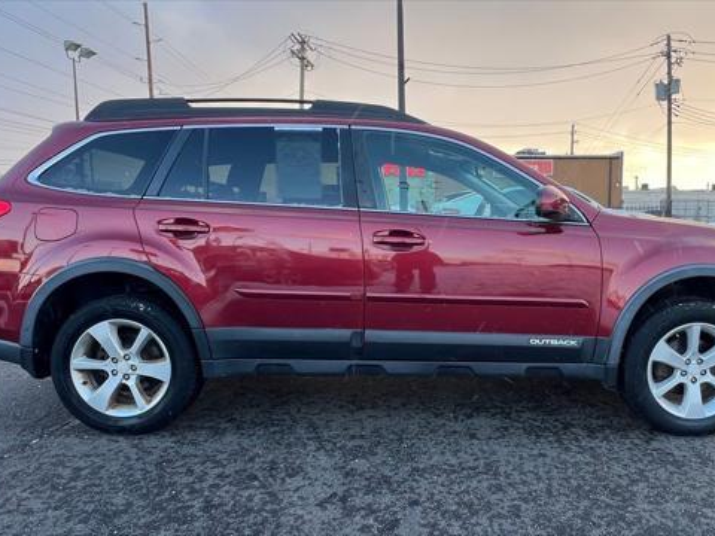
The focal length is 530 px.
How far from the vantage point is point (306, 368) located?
3.09 metres

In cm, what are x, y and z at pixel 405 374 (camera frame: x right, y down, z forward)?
(28, 62, 309)

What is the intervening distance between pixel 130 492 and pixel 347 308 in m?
1.37

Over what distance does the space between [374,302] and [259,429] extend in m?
1.03

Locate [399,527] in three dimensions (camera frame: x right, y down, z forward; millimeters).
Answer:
(178, 1079, 2212)

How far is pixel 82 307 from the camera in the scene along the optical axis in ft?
10.4

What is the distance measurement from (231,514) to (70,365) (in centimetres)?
145

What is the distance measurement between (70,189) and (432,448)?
8.26ft

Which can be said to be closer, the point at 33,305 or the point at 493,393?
the point at 33,305

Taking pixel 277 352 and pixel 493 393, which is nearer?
pixel 277 352

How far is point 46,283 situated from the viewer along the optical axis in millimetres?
3078

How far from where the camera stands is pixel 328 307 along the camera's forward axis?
3.00m

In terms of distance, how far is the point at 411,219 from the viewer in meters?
2.98

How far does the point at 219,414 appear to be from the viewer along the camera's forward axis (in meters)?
3.43

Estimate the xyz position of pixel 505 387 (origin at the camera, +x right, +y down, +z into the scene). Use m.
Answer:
(1.07, 0.86, 3.80)

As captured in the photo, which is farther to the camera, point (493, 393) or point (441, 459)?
point (493, 393)

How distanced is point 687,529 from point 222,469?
6.97 ft

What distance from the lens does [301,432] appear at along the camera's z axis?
10.2 ft

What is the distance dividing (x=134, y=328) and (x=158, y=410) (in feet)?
1.61

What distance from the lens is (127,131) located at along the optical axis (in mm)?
3240

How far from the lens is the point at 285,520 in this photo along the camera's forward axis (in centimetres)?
229
